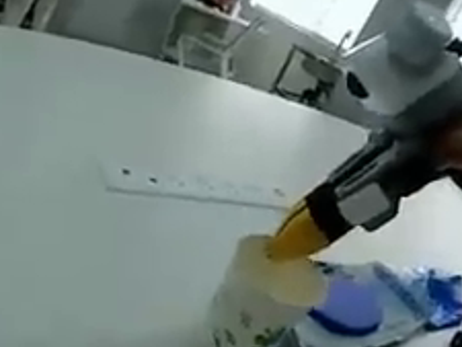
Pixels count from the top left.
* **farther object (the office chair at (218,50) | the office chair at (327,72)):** The office chair at (327,72)
